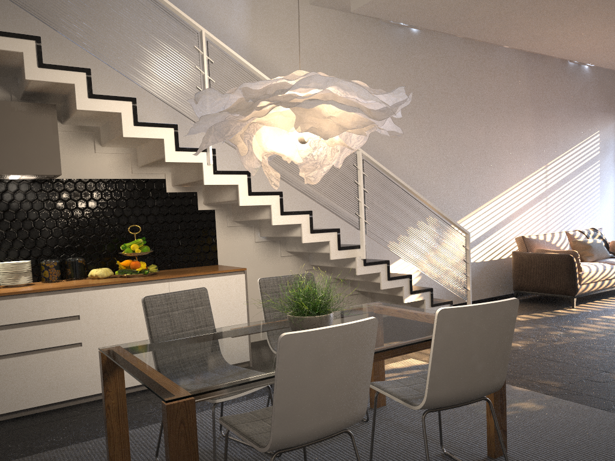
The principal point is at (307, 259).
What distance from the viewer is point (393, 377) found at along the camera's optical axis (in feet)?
13.8

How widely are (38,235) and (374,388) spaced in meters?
3.10

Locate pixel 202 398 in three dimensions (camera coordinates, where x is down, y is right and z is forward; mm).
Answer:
(499, -377, 1914)

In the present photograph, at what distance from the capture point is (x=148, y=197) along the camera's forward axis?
4745 mm

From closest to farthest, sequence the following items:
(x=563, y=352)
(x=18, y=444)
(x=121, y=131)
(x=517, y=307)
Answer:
1. (x=517, y=307)
2. (x=18, y=444)
3. (x=121, y=131)
4. (x=563, y=352)

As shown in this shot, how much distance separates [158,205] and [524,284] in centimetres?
500

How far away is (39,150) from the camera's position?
13.0 feet

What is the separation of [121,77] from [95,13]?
104cm

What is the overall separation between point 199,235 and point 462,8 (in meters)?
3.64

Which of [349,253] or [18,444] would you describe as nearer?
[18,444]

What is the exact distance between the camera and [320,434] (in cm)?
200

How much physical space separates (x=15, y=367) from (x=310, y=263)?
2971 mm

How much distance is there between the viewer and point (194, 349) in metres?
2.48

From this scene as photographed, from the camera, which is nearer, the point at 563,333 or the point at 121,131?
the point at 121,131

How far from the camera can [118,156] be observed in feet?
15.1

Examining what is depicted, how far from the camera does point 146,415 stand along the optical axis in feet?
12.0

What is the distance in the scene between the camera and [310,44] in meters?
5.65

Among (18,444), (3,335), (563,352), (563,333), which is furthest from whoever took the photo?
(563,333)

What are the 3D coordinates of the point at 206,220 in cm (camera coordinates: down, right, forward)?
(-37, -96, 506)

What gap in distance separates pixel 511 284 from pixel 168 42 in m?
5.87

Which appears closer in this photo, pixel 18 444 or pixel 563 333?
pixel 18 444

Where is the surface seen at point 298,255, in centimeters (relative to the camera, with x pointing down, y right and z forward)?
(-5, -10, 567)

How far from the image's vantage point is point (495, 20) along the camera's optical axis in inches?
237
